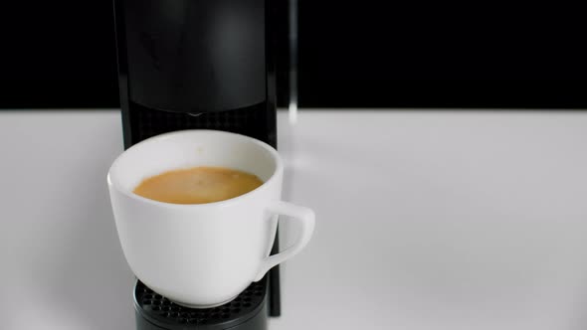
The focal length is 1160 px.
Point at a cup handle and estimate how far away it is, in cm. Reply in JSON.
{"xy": [300, 241], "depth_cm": 59.9}
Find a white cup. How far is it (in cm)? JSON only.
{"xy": [203, 230], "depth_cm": 56.6}
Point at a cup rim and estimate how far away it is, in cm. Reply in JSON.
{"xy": [196, 205], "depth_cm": 56.6}
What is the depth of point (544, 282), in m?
0.711
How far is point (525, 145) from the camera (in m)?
0.841
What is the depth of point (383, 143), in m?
0.841
